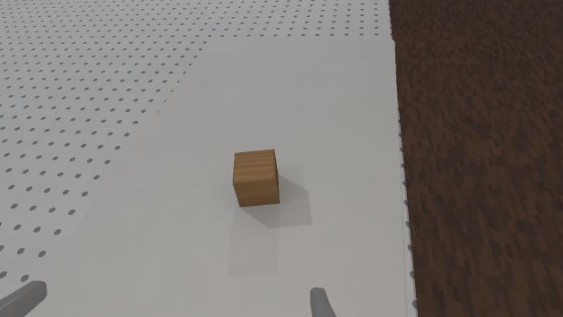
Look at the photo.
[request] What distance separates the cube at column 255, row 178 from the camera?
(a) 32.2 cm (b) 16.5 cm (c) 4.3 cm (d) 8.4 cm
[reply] (a) 32.2 cm
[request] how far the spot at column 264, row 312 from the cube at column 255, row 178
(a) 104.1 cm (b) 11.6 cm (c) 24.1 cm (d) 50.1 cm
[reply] (b) 11.6 cm
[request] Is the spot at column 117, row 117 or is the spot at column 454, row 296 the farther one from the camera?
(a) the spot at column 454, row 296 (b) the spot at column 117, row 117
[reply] (a) the spot at column 454, row 296
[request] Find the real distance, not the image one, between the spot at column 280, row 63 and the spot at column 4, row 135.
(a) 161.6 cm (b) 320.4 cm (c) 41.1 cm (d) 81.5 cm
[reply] (c) 41.1 cm
